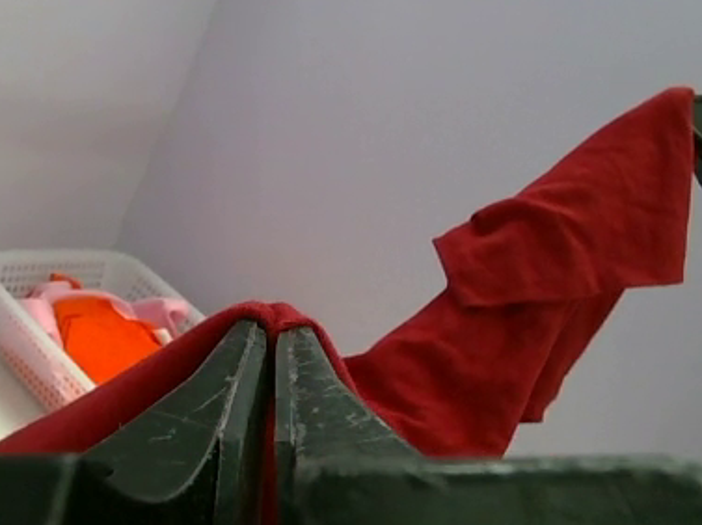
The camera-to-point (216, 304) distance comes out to 1050 millimeters.
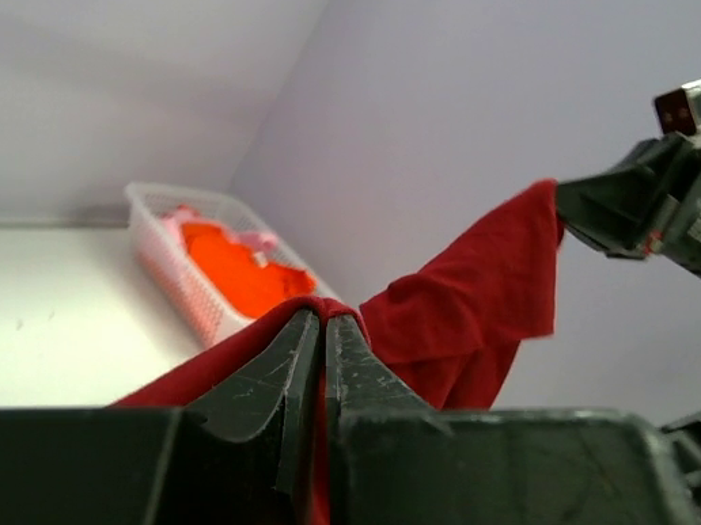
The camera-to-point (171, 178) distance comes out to 999 millimeters.
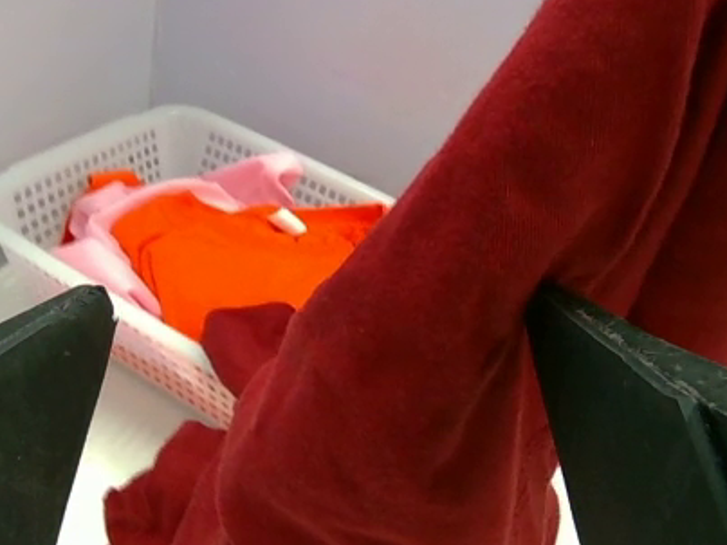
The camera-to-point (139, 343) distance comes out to 481 millimeters.
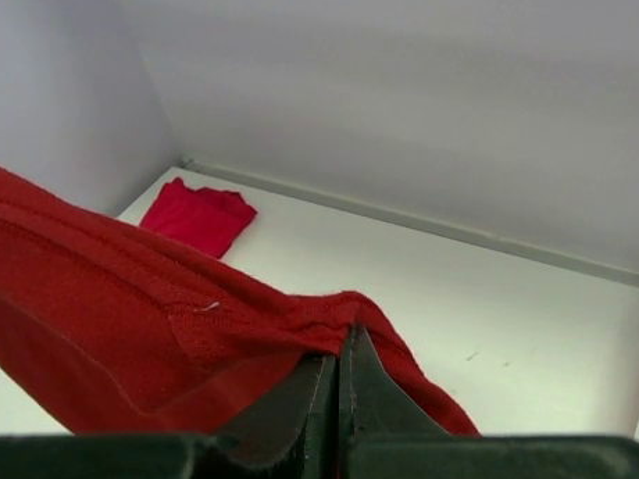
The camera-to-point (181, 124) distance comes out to 1035 millimeters.
